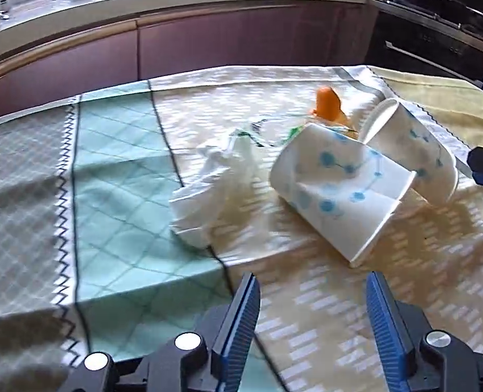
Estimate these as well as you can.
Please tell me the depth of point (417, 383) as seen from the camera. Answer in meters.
0.058 meters
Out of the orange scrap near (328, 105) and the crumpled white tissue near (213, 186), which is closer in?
the crumpled white tissue
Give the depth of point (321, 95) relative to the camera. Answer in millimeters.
269 millimeters
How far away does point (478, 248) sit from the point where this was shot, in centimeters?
19.0 centimeters
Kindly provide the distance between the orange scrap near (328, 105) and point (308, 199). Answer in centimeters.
12.4 centimeters
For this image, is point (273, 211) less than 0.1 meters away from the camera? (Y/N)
N
